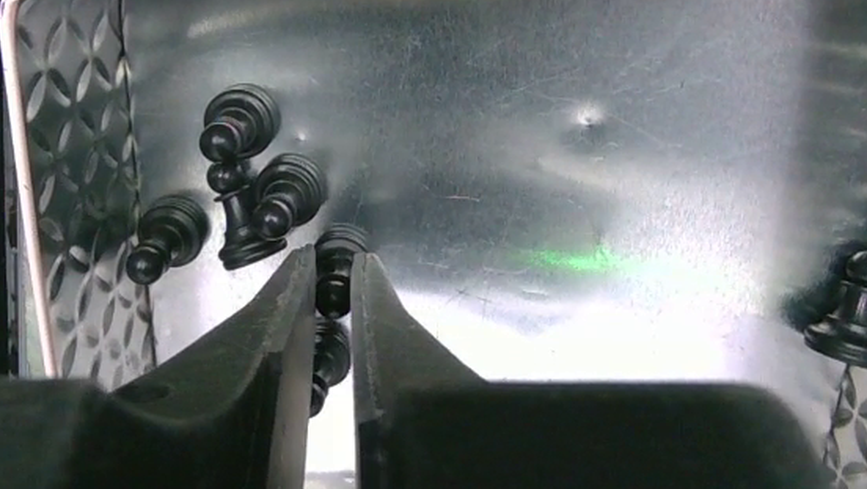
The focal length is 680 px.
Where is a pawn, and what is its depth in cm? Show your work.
Position in the image: (171, 227)
Opposite edges: (141, 218), (186, 263)
Size in pixels = sqrt((186 - 141)^2 + (263 - 218)^2) = 64 px
Physical size ≈ 1.5 cm
Depth = focal length * physical size / size in pixels = 680 * 1.5 / 64 = 15.9 cm
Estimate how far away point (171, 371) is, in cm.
8.3
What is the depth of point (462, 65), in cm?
14.9
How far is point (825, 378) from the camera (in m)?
0.162
